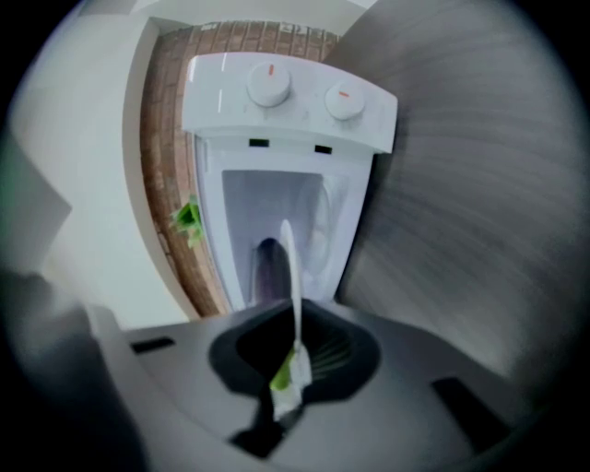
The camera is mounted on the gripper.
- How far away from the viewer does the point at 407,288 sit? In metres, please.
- Roughly 0.143 m.
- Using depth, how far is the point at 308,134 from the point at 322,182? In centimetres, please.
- Roughly 16.1 cm.
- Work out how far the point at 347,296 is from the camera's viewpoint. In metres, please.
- Roughly 0.276 m.
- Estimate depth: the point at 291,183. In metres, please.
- Roughly 0.398 m.
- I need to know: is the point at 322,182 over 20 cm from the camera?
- Yes.
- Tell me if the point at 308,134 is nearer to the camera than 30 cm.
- Yes.
